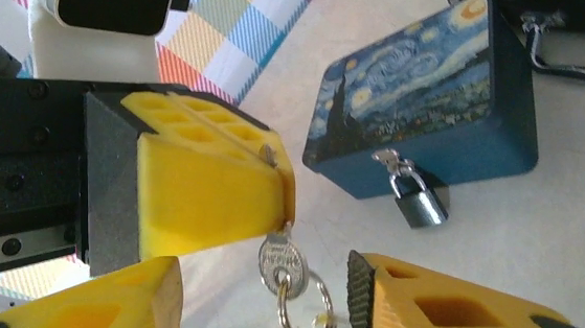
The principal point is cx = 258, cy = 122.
Taking the camera as the origin, where is the thin silvery metal key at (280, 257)? Express it as x, y, z in cm along x forward, y right, z down.
=> (10.9, 0.6, 3.6)
From the gripper camera's point of view, where exactly is the padlock? Please answer with x, y, z in cm using the axes x forward, y right, z down.
=> (32.0, 12.7, 6.6)
